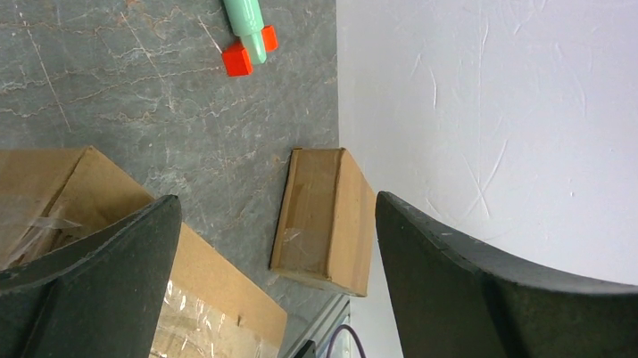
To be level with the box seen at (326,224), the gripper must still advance 148 millimeters.
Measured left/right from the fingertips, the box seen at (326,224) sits 60 millimeters right.
